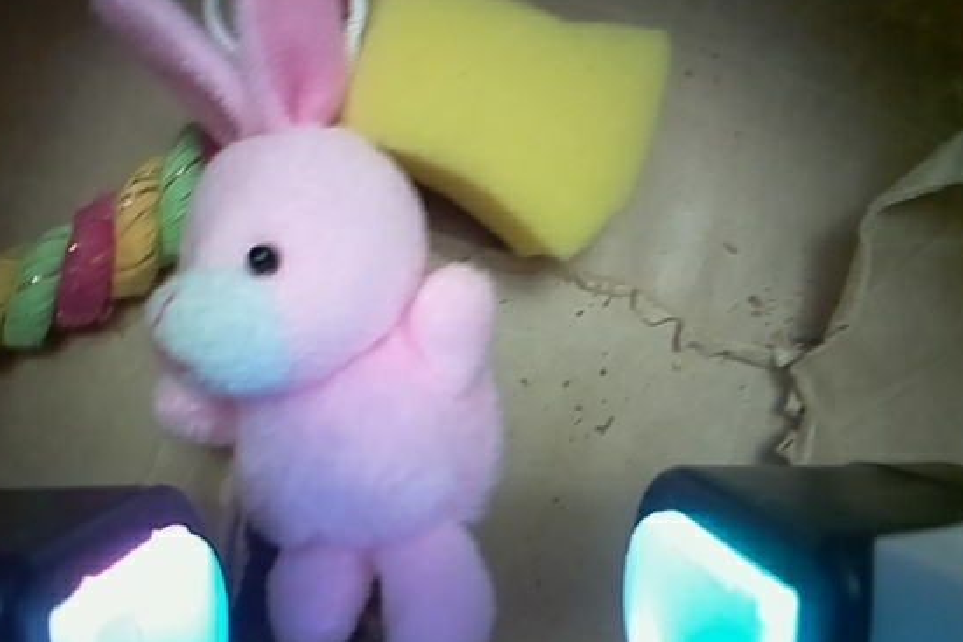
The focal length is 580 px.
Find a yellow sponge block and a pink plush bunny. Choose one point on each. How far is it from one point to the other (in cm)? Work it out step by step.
Yellow sponge block: pixel (506, 114), depth ≈ 8.9 cm
Pink plush bunny: pixel (333, 401), depth ≈ 7.9 cm
Offset across the image ≈ 5.0 cm
Depth offset = 8.9 - 7.9 = 1.0 cm
Total distance = √(offset across the image² + depth offset²) = √(5.0² + 1.0²) = 5.1 cm
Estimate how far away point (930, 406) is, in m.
0.12
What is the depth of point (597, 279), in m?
0.12
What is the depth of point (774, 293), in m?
0.12
